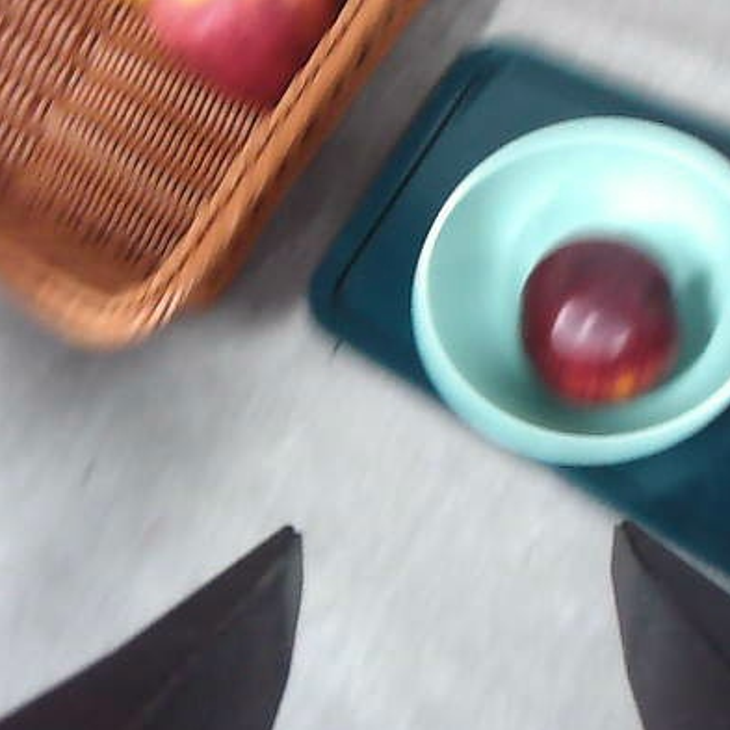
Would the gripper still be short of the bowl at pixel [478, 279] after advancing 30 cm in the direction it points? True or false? False.
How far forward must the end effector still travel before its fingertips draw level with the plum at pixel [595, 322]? 16.1 cm.
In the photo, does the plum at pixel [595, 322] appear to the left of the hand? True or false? False.
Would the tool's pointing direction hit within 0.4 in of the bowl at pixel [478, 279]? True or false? False.
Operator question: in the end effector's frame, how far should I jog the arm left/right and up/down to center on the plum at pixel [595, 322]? 4.7 cm to the right; 2.1 cm down.
